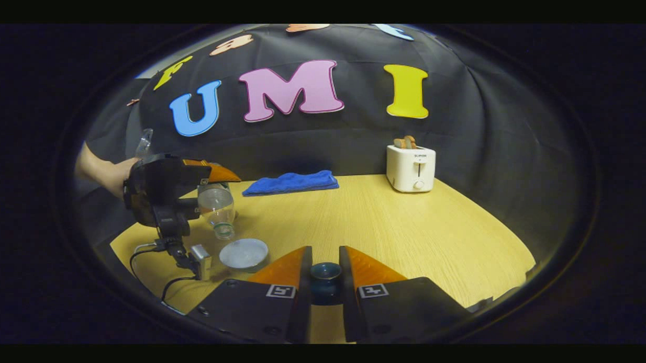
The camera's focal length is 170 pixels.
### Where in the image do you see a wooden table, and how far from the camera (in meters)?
(397, 231), 0.321 m

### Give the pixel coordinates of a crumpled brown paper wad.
This photo doesn't show any crumpled brown paper wad.

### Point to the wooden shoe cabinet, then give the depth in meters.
I can't see the wooden shoe cabinet here.

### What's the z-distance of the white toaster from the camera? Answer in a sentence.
I'd estimate 0.431 m.

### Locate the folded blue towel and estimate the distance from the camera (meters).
(291, 182), 0.655 m

